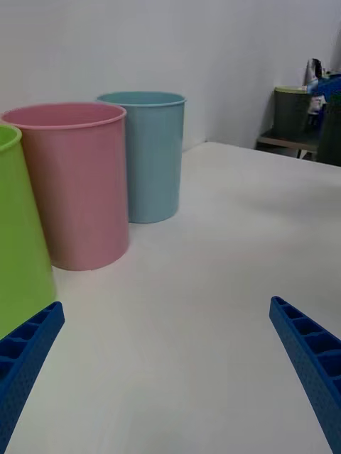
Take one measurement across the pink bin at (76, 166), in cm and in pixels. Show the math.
Physical size ≈ 25.1 cm
Opposite edges: (63, 103), (68, 269)
Apparent size = sqrt((68 - 63)^2 + (269 - 103)^2) = 166 px
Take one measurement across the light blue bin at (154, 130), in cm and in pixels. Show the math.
Physical size ≈ 26.5 cm
Opposite edges: (141, 91), (141, 222)
Apparent size = 222 - 91 = 131 px
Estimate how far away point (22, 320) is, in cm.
31.2
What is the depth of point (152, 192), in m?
0.503
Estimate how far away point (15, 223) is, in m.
0.273
